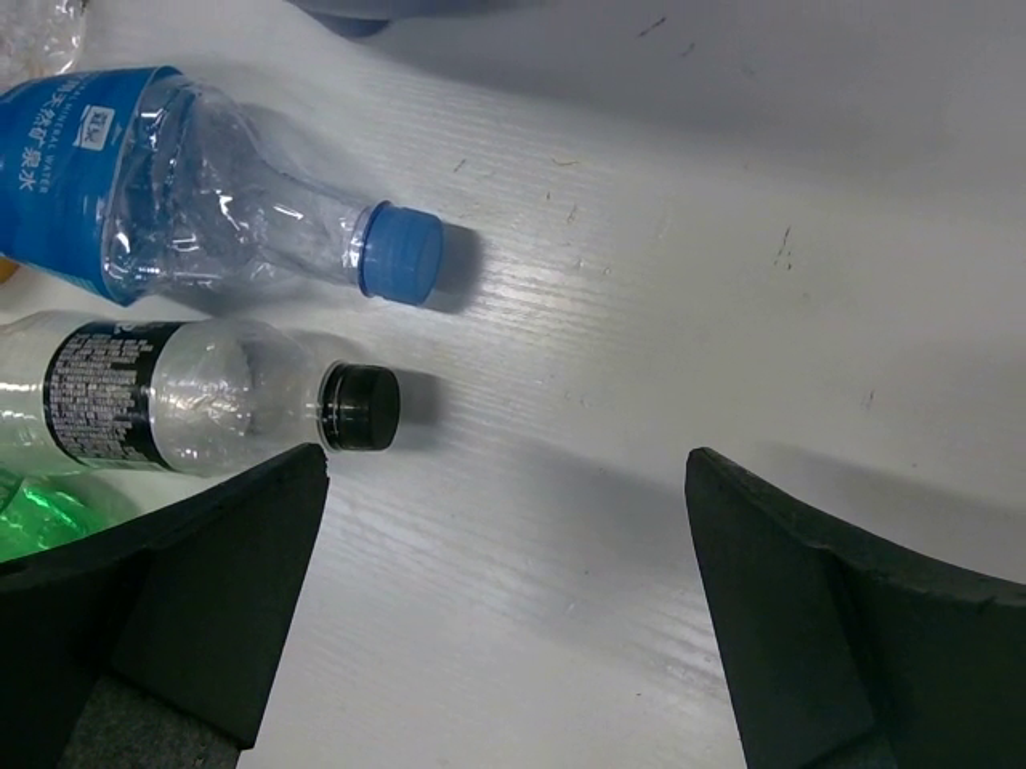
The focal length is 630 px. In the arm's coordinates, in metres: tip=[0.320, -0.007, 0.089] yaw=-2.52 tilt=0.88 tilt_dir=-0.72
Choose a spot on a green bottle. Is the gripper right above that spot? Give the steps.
Green bottle: at (44, 516)
Where the gripper would land: (568, 429)
Offset right in the image: about -0.212 m
Offset up in the image: about -0.040 m
Image right, in the arm's axes = (cos(yaw), sin(yaw)) = (cos(-2.52), sin(-2.52)) = (-0.813, -0.582)
Image up, in the arm's axes = (-sin(yaw), cos(yaw)) = (0.582, -0.813)
Move = offset right * image right + offset up * image up = -0.212 * (-0.813, -0.582) + (-0.040) * (0.582, -0.813) = (0.149, 0.156) m
Goal = tip + move = (0.320, -0.007) + (0.149, 0.156) = (0.469, 0.149) m
Distance to move = sqrt(0.149^2 + 0.156^2) = 0.216 m
Lined up (within 0.02 m)? 0.216 >= 0.02, so no
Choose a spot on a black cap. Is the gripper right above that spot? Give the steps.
Black cap: at (358, 393)
Where the gripper would land: (568, 429)
Offset right in the image: about -0.065 m
Offset up in the image: about 0.013 m
Image right, in the arm's axes = (cos(yaw), sin(yaw)) = (cos(-2.52), sin(-2.52)) = (-0.813, -0.582)
Image up, in the arm's axes = (-sin(yaw), cos(yaw)) = (0.582, -0.813)
Move = offset right * image right + offset up * image up = -0.065 * (-0.813, -0.582) + 0.013 * (0.582, -0.813) = (0.060, 0.027) m
Goal = tip + move = (0.320, -0.007) + (0.060, 0.027) = (0.380, 0.020) m
Distance to move = sqrt(0.060^2 + 0.027^2) = 0.066 m
Lined up (within 0.02 m)? 0.066 >= 0.02, so no
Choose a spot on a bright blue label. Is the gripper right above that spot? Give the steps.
Bright blue label: at (66, 124)
Where the gripper would land: (568, 429)
Offset right in the image: about -0.167 m
Offset up in the image: about 0.106 m
Image right, in the arm's axes = (cos(yaw), sin(yaw)) = (cos(-2.52), sin(-2.52)) = (-0.813, -0.582)
Image up, in the arm's axes = (-sin(yaw), cos(yaw)) = (0.582, -0.813)
Move = offset right * image right + offset up * image up = -0.167 * (-0.813, -0.582) + 0.106 * (0.582, -0.813) = (0.197, 0.011) m
Goal = tip + move = (0.320, -0.007) + (0.197, 0.011) = (0.517, 0.004) m
Distance to move = sqrt(0.197^2 + 0.011^2) = 0.197 m
Lined up (within 0.02 m)? 0.197 >= 0.02, so no
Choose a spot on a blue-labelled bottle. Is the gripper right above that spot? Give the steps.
Blue-labelled bottle: at (140, 191)
Where the gripper would land: (568, 429)
Offset right in the image: about -0.139 m
Offset up in the image: about 0.081 m
Image right, in the arm's axes = (cos(yaw), sin(yaw)) = (cos(-2.52), sin(-2.52)) = (-0.813, -0.582)
Image up, in the arm's axes = (-sin(yaw), cos(yaw)) = (0.582, -0.813)
Move = offset right * image right + offset up * image up = -0.139 * (-0.813, -0.582) + 0.081 * (0.582, -0.813) = (0.160, 0.015) m
Goal = tip + move = (0.320, -0.007) + (0.160, 0.015) = (0.480, 0.008) m
Distance to move = sqrt(0.160^2 + 0.015^2) = 0.161 m
Lined up (within 0.02 m)? 0.161 >= 0.02, so no
